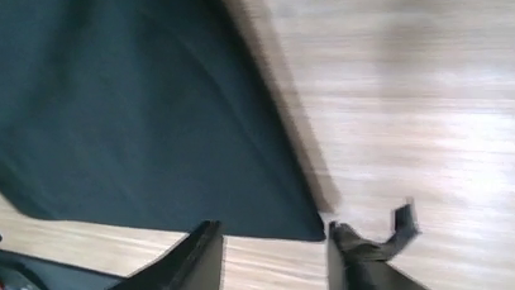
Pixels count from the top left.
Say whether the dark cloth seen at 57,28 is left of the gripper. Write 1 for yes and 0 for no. 1
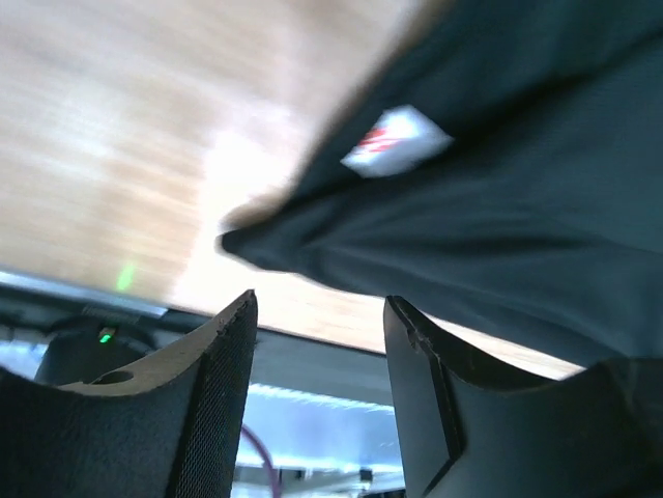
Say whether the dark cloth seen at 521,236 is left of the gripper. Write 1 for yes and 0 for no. 0
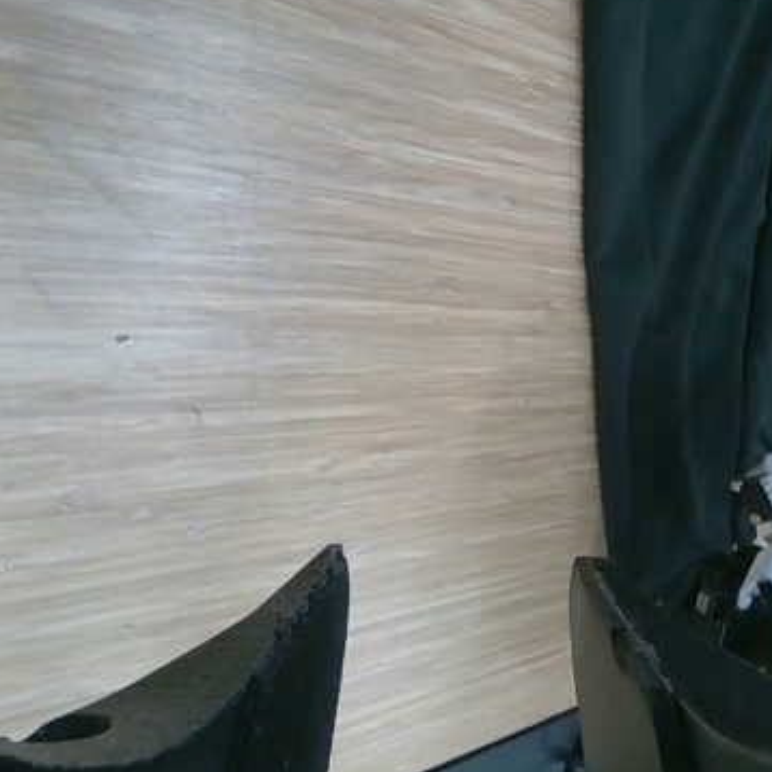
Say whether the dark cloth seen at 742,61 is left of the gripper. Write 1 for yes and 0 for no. 0
